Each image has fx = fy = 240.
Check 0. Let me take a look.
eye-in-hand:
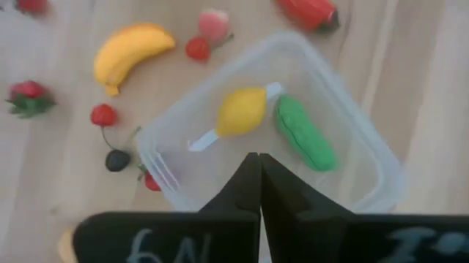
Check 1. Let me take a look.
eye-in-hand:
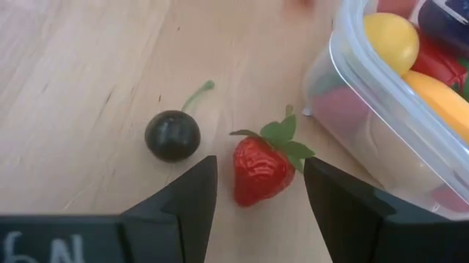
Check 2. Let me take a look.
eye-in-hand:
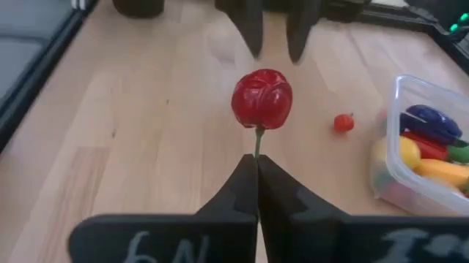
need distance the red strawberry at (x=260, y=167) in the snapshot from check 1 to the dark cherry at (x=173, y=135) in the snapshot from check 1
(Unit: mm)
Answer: 42 mm.
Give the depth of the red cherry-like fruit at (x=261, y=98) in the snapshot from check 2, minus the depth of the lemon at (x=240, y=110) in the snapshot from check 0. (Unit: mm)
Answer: -124 mm.
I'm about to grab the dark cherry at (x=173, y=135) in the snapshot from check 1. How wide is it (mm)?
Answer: 24 mm.
